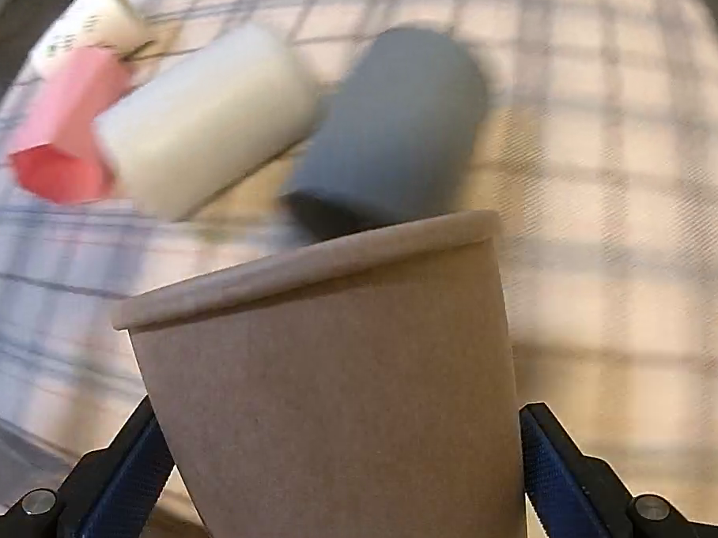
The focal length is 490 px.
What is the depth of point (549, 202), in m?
0.226
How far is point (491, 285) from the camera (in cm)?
8.8
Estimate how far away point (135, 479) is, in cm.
8.4
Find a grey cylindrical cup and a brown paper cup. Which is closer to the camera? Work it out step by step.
Grey cylindrical cup: pixel (388, 153), depth ≈ 17.5 cm
Brown paper cup: pixel (331, 392), depth ≈ 7.0 cm
Depths: 7.0 < 17.5
Closer: brown paper cup
